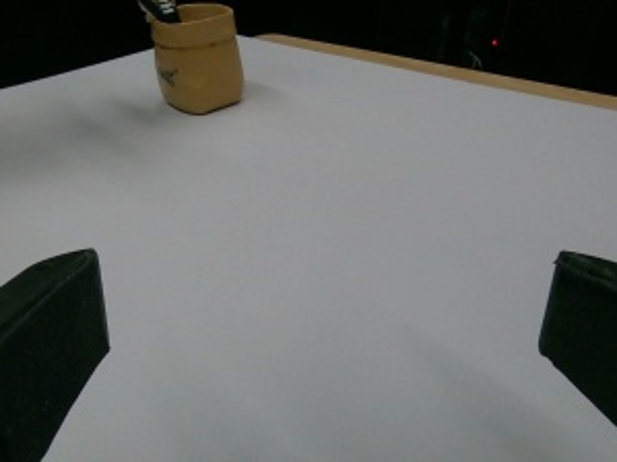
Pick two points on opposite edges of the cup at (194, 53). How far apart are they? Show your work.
Real size ~ 7.1 cm
Endpoints: (156, 60), (237, 47)
Apparent size = sqrt((237 - 156)**2 + (60 - 47)**2) = 82 px
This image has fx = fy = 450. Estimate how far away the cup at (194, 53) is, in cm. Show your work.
Depth = focal length * real size / apparent size = 450 * 7.1 / 82 = 39.0 cm
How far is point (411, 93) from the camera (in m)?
0.40
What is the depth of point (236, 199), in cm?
28.1
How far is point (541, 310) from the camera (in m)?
0.19
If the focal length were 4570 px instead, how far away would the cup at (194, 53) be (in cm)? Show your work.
Depth = focal length * real size / apparent size = 4570 * 7.1 / 82 = 395.7 cm
